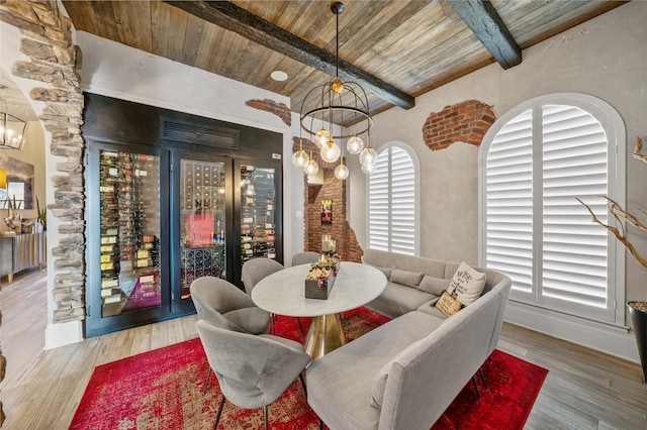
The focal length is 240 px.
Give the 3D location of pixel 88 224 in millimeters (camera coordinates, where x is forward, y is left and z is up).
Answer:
(2486, 2473, -101)

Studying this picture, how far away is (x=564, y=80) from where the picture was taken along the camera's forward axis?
2.37 meters

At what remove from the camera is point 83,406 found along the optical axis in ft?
5.32

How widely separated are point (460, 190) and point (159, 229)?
3.88 m

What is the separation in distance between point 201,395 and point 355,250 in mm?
3547

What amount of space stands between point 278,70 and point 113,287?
326cm

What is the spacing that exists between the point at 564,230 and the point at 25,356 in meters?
5.26

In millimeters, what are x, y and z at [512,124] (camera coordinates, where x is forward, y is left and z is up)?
(2717, -2167, 1040)

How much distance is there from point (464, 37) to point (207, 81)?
308cm

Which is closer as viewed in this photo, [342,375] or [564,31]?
[342,375]

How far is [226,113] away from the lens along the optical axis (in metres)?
3.28

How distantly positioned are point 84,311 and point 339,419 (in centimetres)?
288

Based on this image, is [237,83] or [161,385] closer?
[161,385]

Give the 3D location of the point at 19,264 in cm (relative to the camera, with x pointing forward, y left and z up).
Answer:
(443, 570, -94)

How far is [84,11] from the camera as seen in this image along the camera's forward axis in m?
2.16

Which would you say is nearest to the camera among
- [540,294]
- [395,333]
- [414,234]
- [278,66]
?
[395,333]

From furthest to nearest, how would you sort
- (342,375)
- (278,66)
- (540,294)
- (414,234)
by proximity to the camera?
(414,234) > (278,66) > (540,294) > (342,375)

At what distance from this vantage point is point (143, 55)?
9.01ft

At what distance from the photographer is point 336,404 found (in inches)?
45.4

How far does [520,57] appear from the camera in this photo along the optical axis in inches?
104

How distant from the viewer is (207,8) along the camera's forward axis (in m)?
1.92

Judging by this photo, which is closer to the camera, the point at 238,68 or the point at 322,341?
the point at 322,341

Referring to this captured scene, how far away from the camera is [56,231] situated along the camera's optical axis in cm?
234
